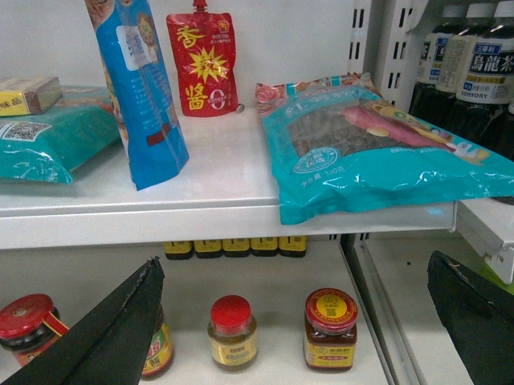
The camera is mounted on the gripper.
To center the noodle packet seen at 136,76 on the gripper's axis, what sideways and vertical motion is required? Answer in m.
Left 0.113 metres, then up 0.022 metres.
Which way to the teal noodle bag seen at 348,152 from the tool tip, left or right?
Right.
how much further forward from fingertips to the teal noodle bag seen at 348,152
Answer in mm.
190 millimetres.
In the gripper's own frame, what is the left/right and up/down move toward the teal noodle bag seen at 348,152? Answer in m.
Right 0.068 metres, then down 0.039 metres.
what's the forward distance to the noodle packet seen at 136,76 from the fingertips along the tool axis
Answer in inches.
8.3 inches.
